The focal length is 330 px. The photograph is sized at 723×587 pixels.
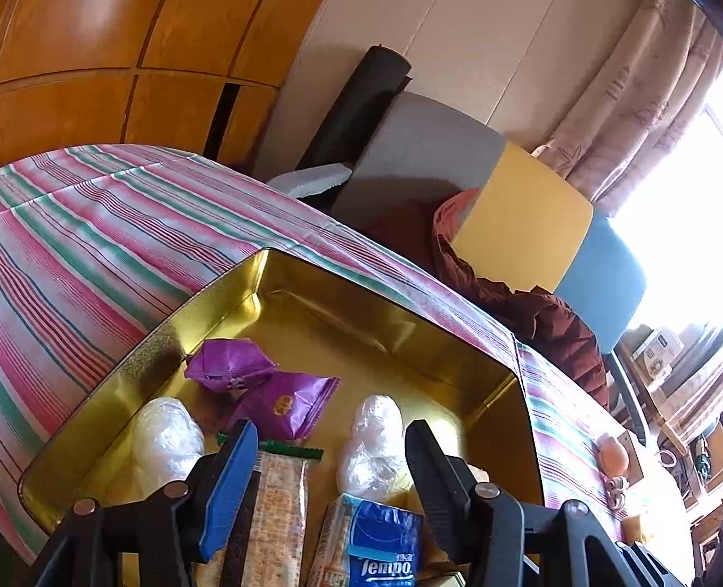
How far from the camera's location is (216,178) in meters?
0.496

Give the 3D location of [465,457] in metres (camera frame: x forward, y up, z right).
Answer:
(0.248, -0.138, 0.094)

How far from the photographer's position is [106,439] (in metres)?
0.125

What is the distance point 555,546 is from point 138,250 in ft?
1.217

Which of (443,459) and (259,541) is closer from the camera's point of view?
(443,459)

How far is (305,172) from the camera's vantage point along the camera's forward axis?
77.3cm

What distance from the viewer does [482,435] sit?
27.7 cm

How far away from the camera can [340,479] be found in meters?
0.159

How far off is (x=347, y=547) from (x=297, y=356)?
161 millimetres

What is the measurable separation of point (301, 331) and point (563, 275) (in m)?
0.969

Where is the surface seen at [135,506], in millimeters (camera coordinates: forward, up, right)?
(57, -55, -59)

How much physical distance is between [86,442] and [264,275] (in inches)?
8.38

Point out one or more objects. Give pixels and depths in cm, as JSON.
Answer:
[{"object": "cracker packet", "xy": [273, 520], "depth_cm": 12.6}, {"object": "blue Tempo tissue pack", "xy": [375, 562], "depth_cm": 12.1}]

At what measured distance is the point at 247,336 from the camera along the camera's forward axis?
0.254m

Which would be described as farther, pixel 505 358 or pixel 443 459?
pixel 505 358

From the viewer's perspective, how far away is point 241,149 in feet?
3.765

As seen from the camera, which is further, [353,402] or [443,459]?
[353,402]

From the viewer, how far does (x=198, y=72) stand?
704mm
